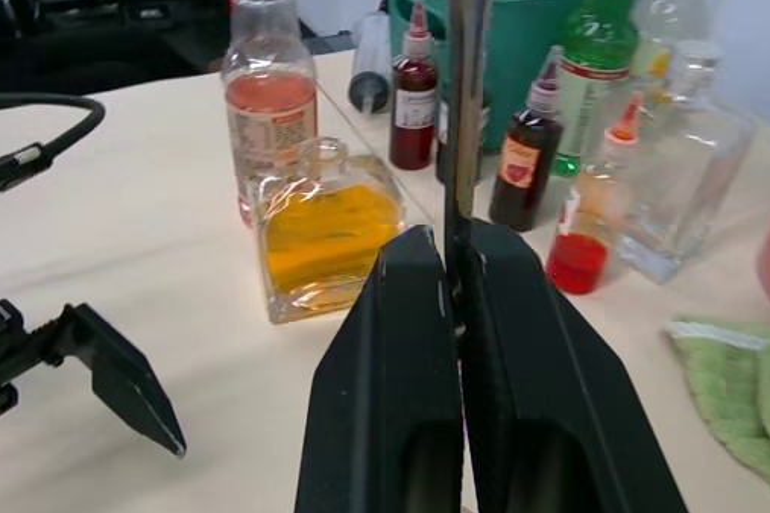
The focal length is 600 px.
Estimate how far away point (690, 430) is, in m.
0.330
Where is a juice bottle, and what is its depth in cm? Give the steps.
Location: (269, 67)
Edges: (225, 89), (315, 77)
Span in pixels = sqrt((315 - 225)**2 + (89 - 77)**2) = 91 px
Physical span ~ 5.8 cm
Distance from the camera = focal length * physical span / span in pixels = 600 * 5.8 / 91 = 38.2 cm
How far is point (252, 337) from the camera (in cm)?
36.8
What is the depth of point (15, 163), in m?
0.222
